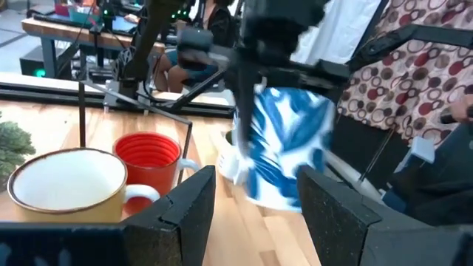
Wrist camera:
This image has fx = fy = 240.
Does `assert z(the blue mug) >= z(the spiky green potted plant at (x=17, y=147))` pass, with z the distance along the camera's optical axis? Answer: no
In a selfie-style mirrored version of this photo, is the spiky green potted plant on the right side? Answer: yes
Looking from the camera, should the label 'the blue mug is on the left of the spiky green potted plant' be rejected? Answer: yes
